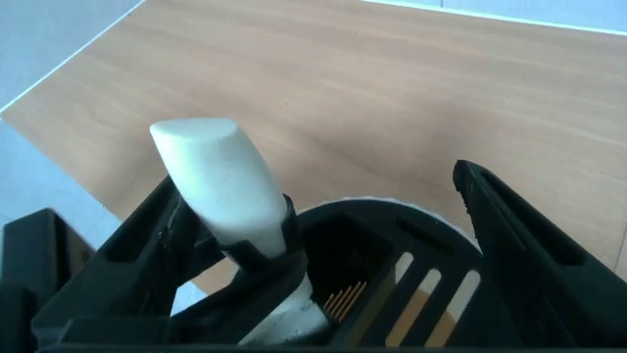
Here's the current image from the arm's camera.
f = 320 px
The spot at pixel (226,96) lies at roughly 22 inches from the camera.
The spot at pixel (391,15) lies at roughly 22 inches from the camera.
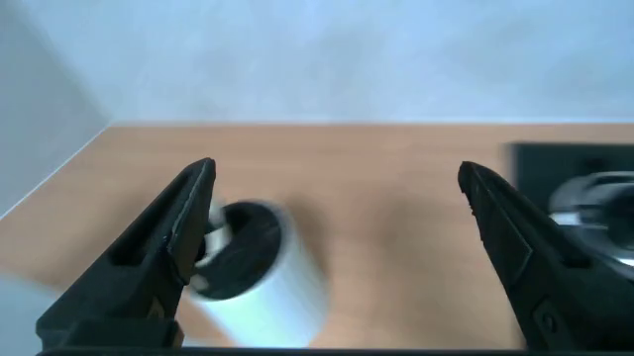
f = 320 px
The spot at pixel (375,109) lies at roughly 30 inches from the camera.
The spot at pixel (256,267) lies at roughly 15 inches from the camera.
